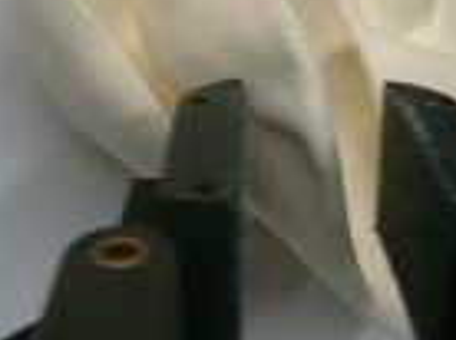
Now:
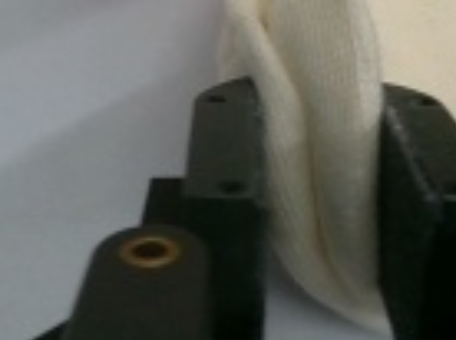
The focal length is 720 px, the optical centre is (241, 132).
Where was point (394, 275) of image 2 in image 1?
on the gripper
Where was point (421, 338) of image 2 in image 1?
on the gripper
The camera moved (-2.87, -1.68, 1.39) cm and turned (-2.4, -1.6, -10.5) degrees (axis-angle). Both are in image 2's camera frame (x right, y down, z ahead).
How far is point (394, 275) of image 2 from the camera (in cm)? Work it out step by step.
Same point in image 1: it moves with the camera, so can't triangulate
Depth by eye ~ 8.6 cm
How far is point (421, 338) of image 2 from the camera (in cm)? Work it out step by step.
Same point in image 1: it moves with the camera, so can't triangulate
Depth by eye ~ 7.8 cm
